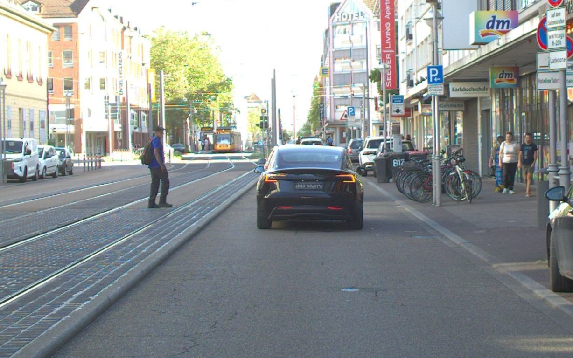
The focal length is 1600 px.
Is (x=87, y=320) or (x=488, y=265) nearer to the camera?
(x=87, y=320)

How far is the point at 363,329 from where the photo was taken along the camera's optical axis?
42.3ft

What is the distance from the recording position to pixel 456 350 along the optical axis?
38.0ft

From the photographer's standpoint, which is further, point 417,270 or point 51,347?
point 417,270

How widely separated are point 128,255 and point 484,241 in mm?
6266

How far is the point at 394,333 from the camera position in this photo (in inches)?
499

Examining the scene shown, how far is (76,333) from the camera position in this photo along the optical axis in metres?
12.1

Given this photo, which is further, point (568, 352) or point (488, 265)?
point (488, 265)

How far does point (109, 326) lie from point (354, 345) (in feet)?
7.48

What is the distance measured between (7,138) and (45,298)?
58347 mm

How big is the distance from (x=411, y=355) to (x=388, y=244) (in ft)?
40.7

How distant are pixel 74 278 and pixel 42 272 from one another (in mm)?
827

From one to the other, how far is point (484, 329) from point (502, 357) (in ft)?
5.67

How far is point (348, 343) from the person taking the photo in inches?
470

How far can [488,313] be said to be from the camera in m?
14.2

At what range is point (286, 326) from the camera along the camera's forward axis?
13.2 meters

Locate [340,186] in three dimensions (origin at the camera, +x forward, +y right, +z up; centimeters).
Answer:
(2620, 88, -13)

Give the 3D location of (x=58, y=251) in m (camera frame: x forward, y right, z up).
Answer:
(21.28, -3.02, -0.96)

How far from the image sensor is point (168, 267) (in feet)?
61.7

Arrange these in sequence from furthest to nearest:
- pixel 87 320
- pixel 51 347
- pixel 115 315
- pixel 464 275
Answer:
1. pixel 464 275
2. pixel 115 315
3. pixel 87 320
4. pixel 51 347

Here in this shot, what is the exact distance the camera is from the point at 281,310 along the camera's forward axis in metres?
14.4

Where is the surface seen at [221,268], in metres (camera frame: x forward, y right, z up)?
(19.14, -0.77, -1.06)

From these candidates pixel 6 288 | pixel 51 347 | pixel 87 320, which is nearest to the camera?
pixel 51 347
